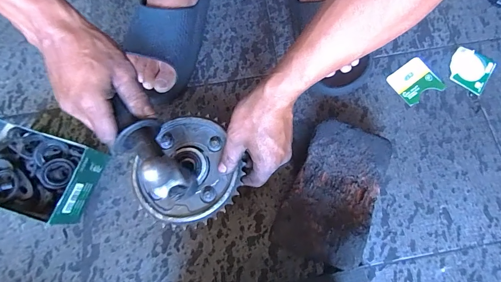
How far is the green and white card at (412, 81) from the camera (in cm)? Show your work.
Edges: (413, 58), (442, 90)
True span ≈ 7.0 cm
Apparent span = √((442 - 413)² + (90 - 58)²) = 43 px
Focal length ≈ 310 px
Depth = focal length · true span / apparent span = 310 · 7.0 / 43 = 50.5 cm
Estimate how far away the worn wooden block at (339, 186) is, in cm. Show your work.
Edges: (354, 127), (311, 259)
True span ≈ 18.6 cm
Apparent span = √((354 - 311)² + (259 - 127)²) = 139 px
Depth = focal length · true span / apparent span = 310 · 18.6 / 139 = 41.5 cm
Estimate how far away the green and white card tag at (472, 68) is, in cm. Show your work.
Edges: (451, 58), (488, 79)
True span ≈ 7.0 cm
Apparent span = √((488 - 451)² + (79 - 58)²) = 43 px
Depth = focal length · true span / apparent span = 310 · 7.0 / 43 = 50.5 cm
